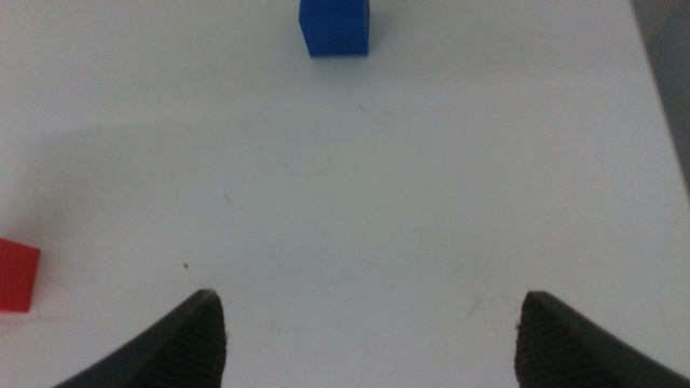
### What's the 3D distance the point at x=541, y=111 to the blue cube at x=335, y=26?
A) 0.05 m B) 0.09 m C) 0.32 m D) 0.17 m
D

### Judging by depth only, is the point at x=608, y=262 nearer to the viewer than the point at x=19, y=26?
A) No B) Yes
B

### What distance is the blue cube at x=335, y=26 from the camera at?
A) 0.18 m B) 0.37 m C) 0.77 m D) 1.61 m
B

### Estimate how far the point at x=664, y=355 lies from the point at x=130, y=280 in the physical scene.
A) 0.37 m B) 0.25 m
A

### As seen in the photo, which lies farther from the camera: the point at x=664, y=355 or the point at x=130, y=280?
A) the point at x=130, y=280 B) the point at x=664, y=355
A

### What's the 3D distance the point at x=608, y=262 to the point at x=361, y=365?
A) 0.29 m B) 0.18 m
B

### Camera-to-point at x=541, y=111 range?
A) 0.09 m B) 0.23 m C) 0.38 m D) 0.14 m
C

